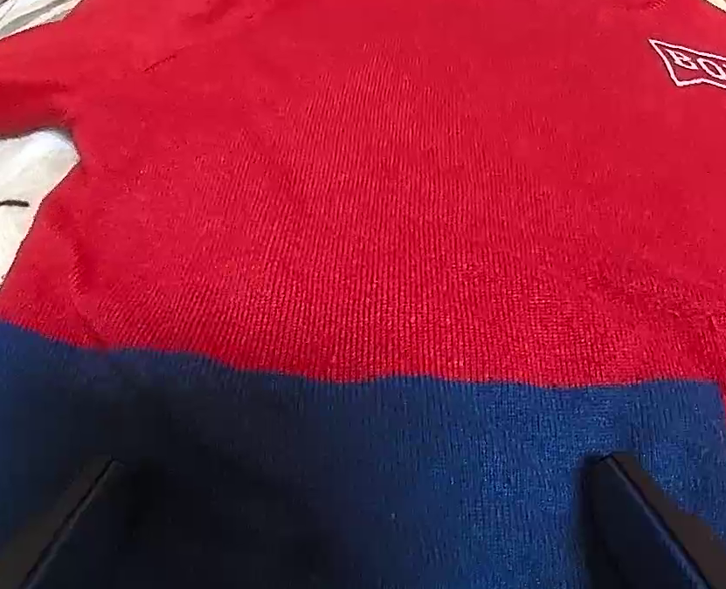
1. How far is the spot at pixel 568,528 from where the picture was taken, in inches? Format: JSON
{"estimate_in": 3.6}
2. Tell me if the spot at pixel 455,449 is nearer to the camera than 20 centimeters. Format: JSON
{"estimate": true}
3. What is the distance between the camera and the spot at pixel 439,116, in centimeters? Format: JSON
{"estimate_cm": 17.1}
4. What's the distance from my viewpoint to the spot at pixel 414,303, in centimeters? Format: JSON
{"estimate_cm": 12.5}
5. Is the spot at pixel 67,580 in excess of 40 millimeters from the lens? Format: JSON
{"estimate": true}
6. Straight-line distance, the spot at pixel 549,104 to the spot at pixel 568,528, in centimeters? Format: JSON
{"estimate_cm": 14.7}
